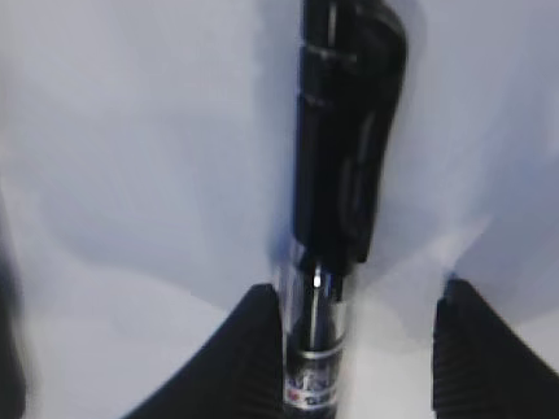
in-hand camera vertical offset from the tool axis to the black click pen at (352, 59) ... 5.0 centimeters up.
